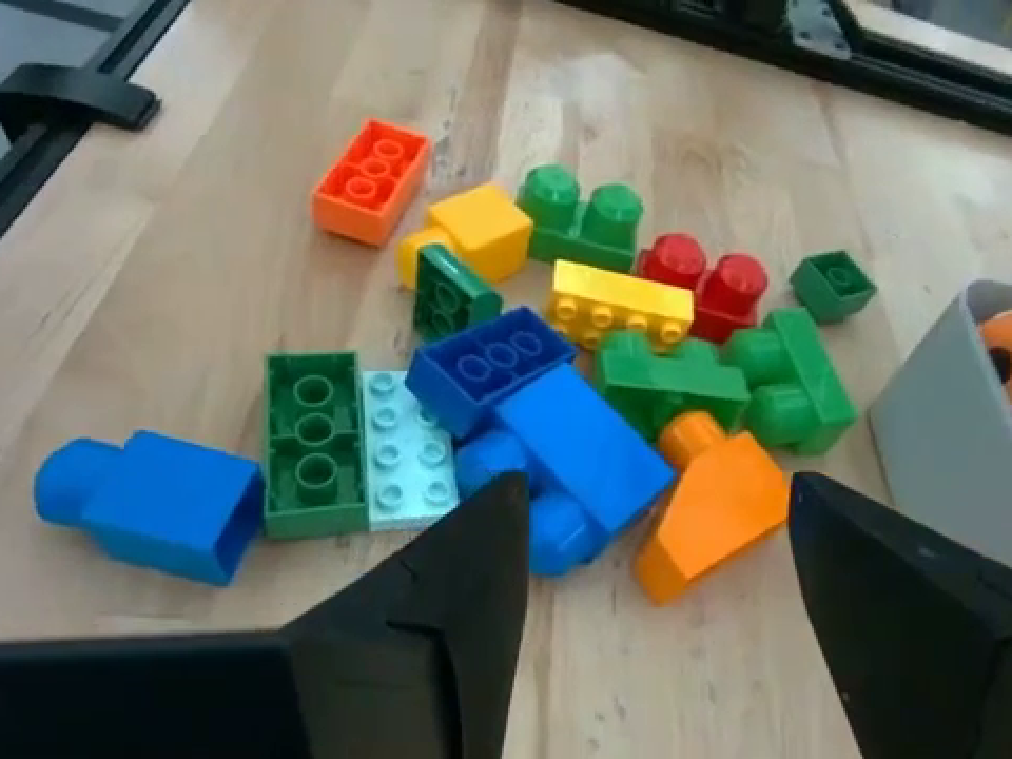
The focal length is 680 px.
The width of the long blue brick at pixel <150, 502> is 41 mm.
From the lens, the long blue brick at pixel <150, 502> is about 198 mm away.
